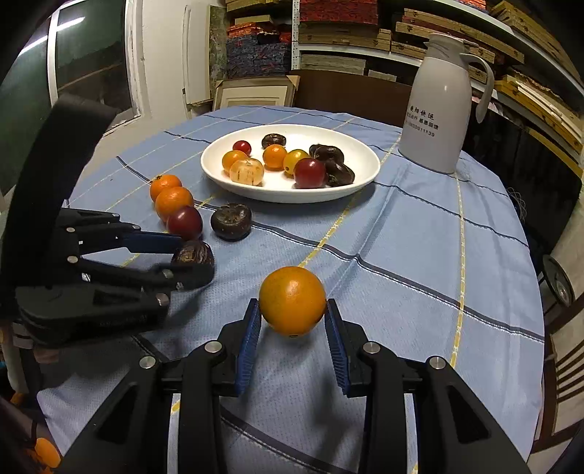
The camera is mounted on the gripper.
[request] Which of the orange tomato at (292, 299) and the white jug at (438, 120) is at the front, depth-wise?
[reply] orange tomato
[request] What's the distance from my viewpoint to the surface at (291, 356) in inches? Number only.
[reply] 5.4
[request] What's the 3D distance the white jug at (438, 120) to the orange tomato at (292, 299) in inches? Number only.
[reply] 16.5
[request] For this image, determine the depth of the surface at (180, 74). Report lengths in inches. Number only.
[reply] 39.7
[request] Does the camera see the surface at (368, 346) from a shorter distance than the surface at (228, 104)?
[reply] Yes
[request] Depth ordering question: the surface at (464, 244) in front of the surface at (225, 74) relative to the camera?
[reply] Yes
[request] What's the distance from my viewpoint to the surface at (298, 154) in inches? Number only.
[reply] 10.6
